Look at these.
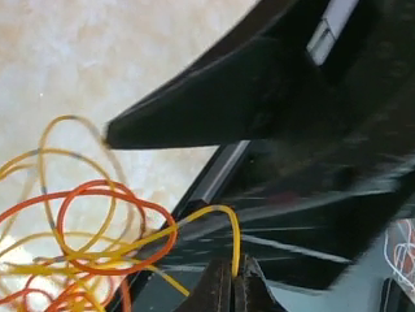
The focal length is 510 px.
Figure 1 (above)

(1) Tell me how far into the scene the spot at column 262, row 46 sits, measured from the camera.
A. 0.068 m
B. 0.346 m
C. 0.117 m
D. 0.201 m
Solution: D
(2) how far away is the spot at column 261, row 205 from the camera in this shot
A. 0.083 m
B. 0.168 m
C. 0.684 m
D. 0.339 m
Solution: B
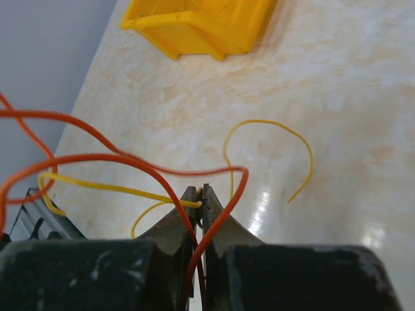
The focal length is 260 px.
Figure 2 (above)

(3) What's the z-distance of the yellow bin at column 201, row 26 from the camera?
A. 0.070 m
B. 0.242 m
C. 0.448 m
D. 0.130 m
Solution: B
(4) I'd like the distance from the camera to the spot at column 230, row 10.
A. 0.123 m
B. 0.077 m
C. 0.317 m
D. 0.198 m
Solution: C
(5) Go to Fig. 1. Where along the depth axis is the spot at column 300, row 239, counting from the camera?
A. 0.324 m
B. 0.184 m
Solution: B
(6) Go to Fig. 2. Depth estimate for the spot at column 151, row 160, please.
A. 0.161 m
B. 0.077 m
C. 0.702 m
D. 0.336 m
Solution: D
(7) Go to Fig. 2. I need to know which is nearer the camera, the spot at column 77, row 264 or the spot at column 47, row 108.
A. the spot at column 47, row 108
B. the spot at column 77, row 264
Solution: B
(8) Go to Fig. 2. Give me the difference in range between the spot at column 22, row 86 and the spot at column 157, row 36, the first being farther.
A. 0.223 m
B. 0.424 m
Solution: A
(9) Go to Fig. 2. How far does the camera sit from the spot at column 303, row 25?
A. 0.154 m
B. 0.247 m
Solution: B
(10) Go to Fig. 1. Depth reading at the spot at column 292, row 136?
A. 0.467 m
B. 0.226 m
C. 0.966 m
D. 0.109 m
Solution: B
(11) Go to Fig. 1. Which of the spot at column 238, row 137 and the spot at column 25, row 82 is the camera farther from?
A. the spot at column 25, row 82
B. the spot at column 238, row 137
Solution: A
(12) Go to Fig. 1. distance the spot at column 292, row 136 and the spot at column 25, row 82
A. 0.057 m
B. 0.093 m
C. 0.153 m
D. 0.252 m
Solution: D
